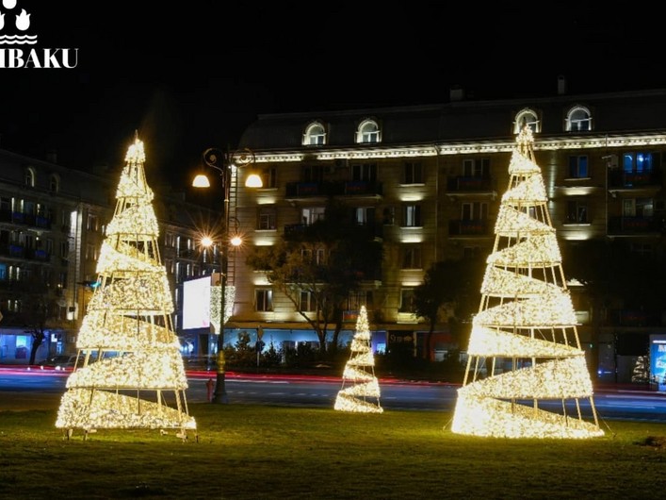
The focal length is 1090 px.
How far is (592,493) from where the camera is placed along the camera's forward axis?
1383 cm

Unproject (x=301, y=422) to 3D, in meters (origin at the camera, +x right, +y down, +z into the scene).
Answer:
(-0.73, 4.04, 25.68)

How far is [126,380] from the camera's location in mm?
19771

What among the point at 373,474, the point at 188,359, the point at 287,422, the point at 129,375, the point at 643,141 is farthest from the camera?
the point at 188,359

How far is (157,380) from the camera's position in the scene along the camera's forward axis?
19.9m

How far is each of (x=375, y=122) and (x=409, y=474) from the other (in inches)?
2163

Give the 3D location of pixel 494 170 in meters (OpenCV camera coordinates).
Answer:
(9.77, -4.83, 66.26)

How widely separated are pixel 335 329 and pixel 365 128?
13.0 meters

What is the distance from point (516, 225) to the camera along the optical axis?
23010 millimetres

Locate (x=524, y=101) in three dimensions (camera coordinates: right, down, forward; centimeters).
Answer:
(1154, -895, 6594)

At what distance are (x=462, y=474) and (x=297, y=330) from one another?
5560cm

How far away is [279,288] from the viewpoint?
67.8m

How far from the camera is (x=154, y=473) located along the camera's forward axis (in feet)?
48.9

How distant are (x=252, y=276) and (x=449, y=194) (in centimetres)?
1461

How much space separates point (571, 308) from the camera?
22567mm

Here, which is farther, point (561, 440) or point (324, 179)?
point (324, 179)

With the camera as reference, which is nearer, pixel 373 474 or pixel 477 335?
pixel 373 474

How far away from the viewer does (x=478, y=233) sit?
66.2 m

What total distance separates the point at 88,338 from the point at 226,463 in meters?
5.19

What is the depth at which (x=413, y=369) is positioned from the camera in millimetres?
60414

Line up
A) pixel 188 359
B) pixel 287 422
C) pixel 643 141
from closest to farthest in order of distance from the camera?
pixel 287 422, pixel 643 141, pixel 188 359

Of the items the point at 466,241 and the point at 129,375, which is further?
the point at 466,241

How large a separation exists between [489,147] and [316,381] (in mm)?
19984
